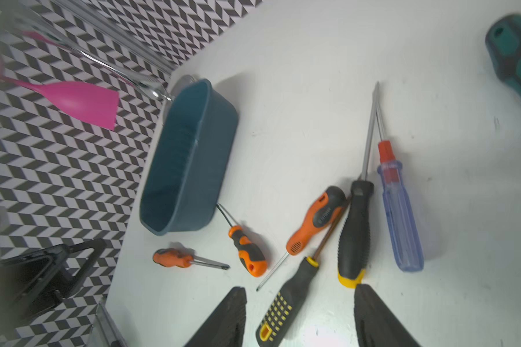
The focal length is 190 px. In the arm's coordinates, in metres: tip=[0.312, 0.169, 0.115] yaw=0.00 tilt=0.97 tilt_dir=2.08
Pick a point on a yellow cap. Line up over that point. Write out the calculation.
Yellow cap: at (349, 282)
Where the gripper would land: (349, 278)
Error right in the image ≈ -0.002 m
Error up in the image ≈ -0.003 m
Image right, in the arm's axes = (cos(yaw), sin(yaw)) = (cos(0.00), sin(0.00)) = (1.000, 0.000)
Image up, in the arm's axes = (-sin(yaw), cos(yaw)) = (0.000, 1.000)
Move = error right × image right + error up × image up = -0.002 × (1.000, 0.000) + (-0.003) × (0.000, 1.000) = (-0.002, -0.003) m
Goal = tip + move = (0.312, 0.169) + (-0.002, -0.003) = (0.310, 0.166) m
Distance to move = √((-0.002)² + (-0.003)²) = 0.004 m
Lined up to begin with (within 0.02 m)? 0.004 < 0.02, so yes
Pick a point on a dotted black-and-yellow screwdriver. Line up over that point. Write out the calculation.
Dotted black-and-yellow screwdriver: at (278, 312)
Where the gripper would land: (349, 278)
Error right in the image ≈ -0.075 m
Error up in the image ≈ -0.033 m
Image right, in the arm's axes = (cos(yaw), sin(yaw)) = (cos(0.00), sin(0.00)) = (1.000, 0.000)
Image up, in the arm's axes = (-sin(yaw), cos(yaw)) = (0.000, 1.000)
Move = error right × image right + error up × image up = -0.075 × (1.000, 0.000) + (-0.033) × (0.000, 1.000) = (-0.075, -0.033) m
Goal = tip + move = (0.312, 0.169) + (-0.075, -0.033) = (0.237, 0.136) m
Distance to move = √((-0.075)² + (-0.033)²) = 0.082 m
Lined up to begin with (within 0.02 m)? 0.082 ≥ 0.02, so no
